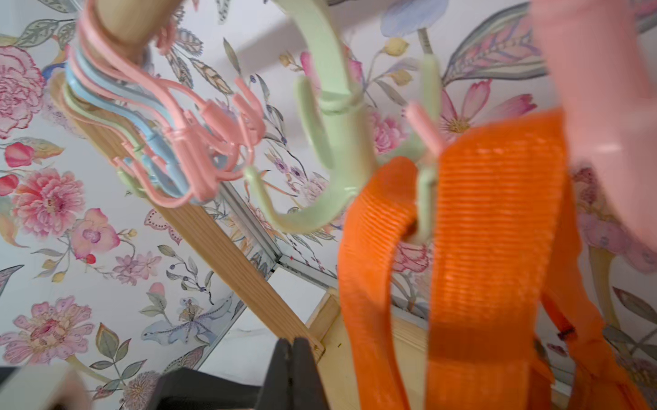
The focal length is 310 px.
If you stretched a string from pixel x=355, y=12 straight to pixel x=552, y=190, how long would it be? Write numbers in words.
Answer: twenty-five centimetres
Need depth of pixel x=552, y=190 from the camera. Write numbers in words.
Answer: eight centimetres
Can you measure pixel x=268, y=393 to pixel x=143, y=306? Write numbers in words.
Answer: seventy-seven centimetres
How far does the camera sit from pixel x=287, y=364? Write numbers in words.
Answer: eight centimetres
Which is closer to where the photo was taken from, pixel x=268, y=393 or pixel x=143, y=306?
Answer: pixel x=268, y=393
